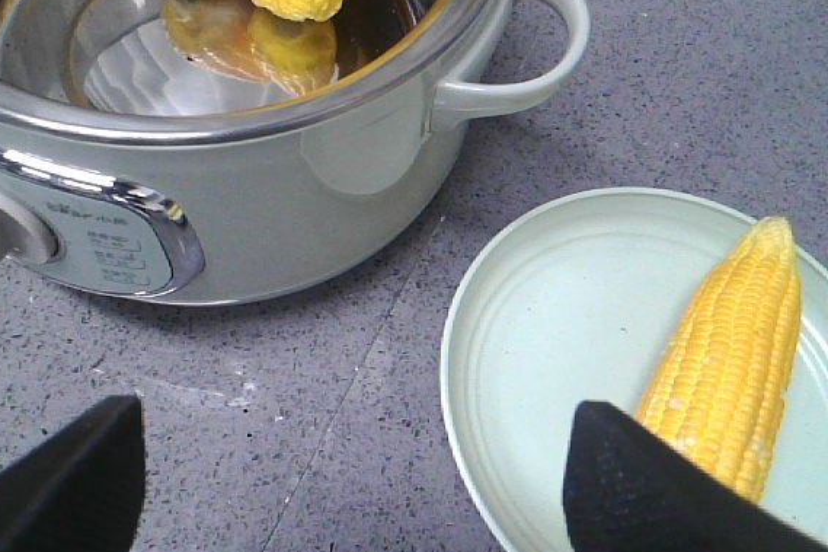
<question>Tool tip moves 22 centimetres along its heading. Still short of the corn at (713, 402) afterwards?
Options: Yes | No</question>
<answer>No</answer>
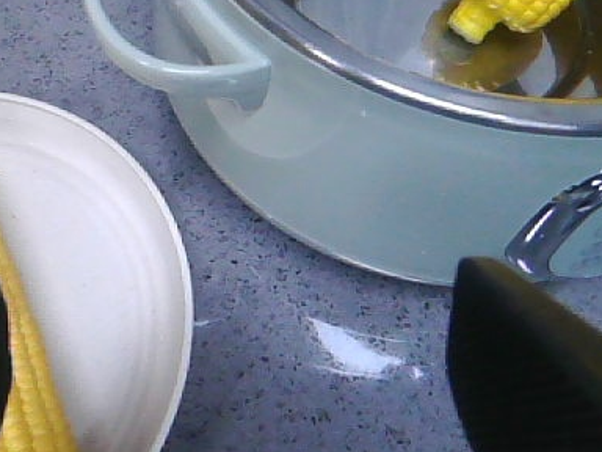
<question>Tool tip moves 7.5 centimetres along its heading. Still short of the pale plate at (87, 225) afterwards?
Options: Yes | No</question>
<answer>Yes</answer>
